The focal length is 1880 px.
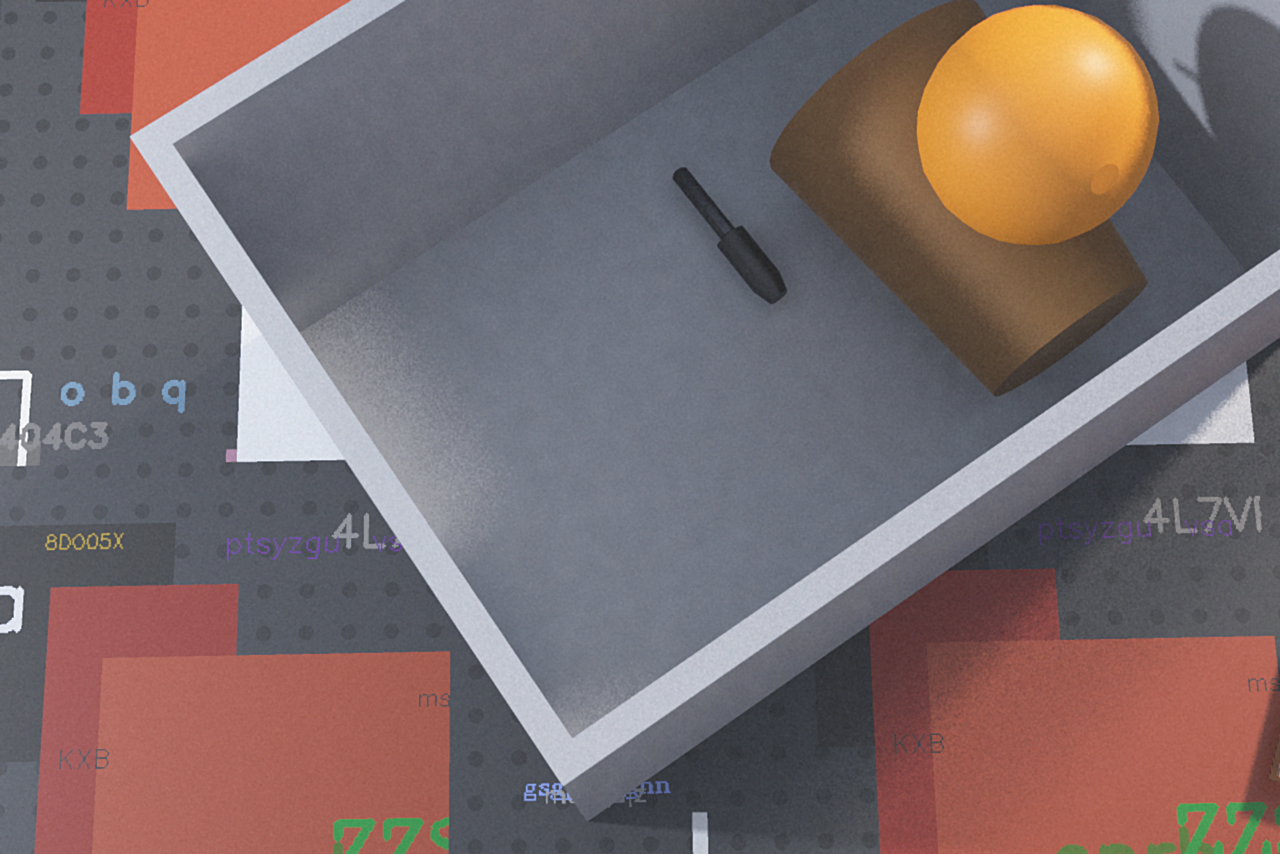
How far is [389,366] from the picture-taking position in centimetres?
64.3

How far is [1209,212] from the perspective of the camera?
649 millimetres

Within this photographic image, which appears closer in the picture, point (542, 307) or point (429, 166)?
point (429, 166)

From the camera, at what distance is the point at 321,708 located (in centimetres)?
61.7

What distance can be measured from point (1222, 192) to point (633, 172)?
200 mm

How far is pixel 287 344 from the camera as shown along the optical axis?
18.53 inches

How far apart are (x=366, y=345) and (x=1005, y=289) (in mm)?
217

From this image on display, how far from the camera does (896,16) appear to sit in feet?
2.215

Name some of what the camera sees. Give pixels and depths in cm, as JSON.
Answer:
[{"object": "cup", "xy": [917, 237], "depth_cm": 58.4}]

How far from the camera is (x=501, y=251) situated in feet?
2.144

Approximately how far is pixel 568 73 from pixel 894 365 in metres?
0.149

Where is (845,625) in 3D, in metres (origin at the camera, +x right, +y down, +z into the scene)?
(0.061, 0.059, 0.559)

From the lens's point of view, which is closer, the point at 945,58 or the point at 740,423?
the point at 945,58

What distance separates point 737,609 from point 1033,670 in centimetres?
9.9

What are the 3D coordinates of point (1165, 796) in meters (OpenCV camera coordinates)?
(0.170, 0.119, 0.608)

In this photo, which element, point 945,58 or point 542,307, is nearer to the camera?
point 945,58

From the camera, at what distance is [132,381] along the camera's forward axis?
0.646m

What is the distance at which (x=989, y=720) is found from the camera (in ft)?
2.017
